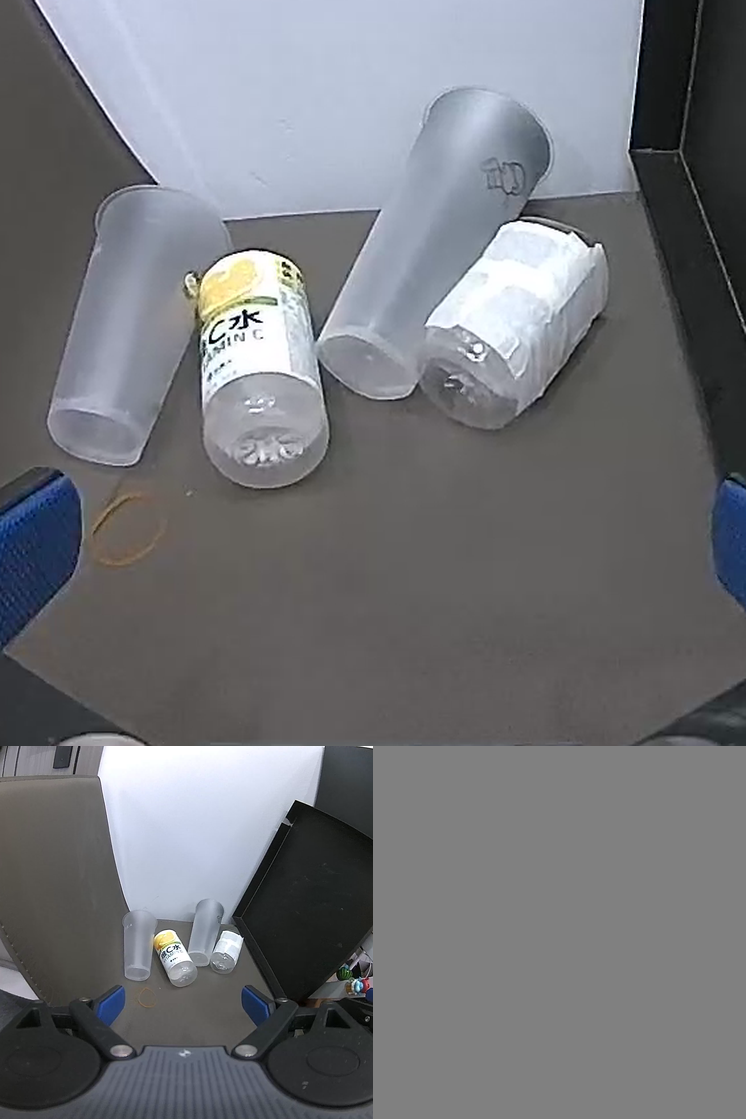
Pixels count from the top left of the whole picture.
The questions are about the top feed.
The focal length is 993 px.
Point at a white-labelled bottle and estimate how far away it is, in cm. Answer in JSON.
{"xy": [515, 326], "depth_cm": 45.3}
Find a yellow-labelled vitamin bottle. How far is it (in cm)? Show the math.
Pixel: (255, 366)
Opposite edges: (199, 379), (317, 361)
Apparent size = sqrt((317 - 199)^2 + (379 - 361)^2) = 119 px
True size ≈ 5.7 cm
Distance = focal length * true size / apparent size = 993 * 5.7 / 119 = 47.6 cm
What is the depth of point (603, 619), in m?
0.391
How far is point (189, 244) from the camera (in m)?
0.538
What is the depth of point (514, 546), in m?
0.429
